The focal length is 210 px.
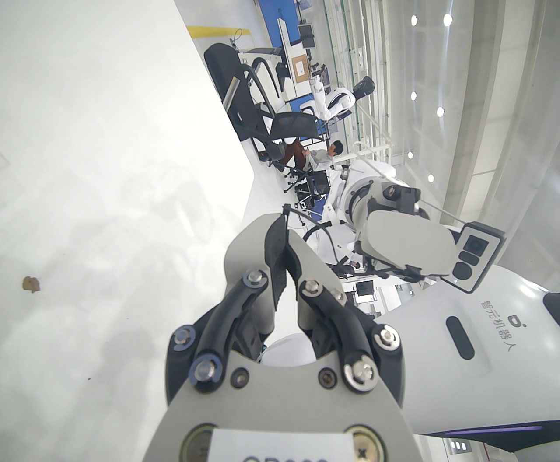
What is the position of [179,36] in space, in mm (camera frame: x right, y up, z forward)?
(-226, 413, 416)

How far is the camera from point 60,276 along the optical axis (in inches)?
6.71

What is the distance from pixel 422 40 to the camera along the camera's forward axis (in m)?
4.215

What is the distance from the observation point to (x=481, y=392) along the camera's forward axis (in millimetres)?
268

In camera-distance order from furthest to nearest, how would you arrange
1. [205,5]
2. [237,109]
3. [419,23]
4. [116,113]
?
[419,23], [205,5], [237,109], [116,113]

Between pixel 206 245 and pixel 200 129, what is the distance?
9.90 inches

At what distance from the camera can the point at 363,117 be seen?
18.879 feet

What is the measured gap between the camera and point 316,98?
7.114 ft

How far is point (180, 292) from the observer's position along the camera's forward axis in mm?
300

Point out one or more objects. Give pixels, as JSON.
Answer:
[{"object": "zip tie", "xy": [285, 210]}]

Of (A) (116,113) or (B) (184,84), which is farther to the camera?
(B) (184,84)

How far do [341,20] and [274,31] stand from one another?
63.66 inches

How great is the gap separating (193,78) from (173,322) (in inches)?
19.51

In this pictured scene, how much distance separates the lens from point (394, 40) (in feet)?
14.762

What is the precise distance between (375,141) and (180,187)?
6774 millimetres

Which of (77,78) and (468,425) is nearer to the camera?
(77,78)

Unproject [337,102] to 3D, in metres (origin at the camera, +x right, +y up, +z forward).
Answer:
(0.567, 1.399, 2.232)

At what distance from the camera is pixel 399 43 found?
452.6 cm
